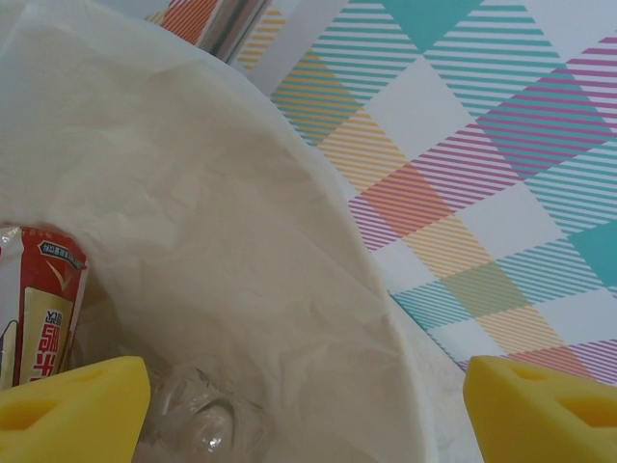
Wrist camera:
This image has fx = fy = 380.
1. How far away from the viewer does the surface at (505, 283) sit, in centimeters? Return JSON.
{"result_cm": 50.4}
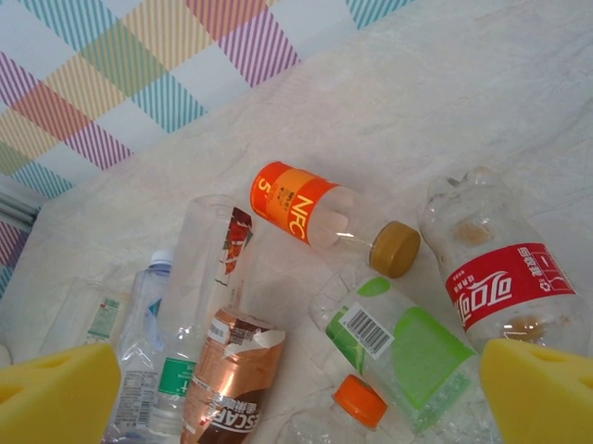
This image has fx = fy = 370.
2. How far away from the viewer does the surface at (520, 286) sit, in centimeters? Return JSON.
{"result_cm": 18.4}
